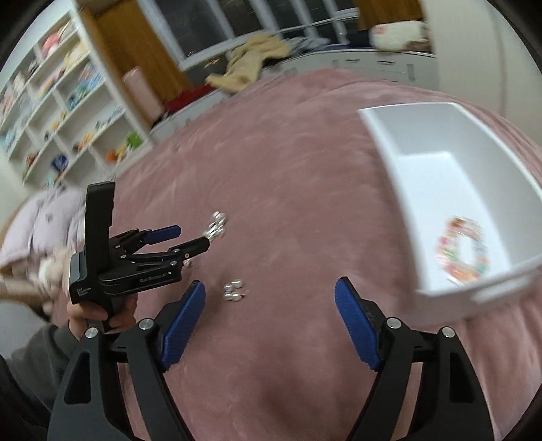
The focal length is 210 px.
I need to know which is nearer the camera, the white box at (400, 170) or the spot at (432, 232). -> the white box at (400, 170)
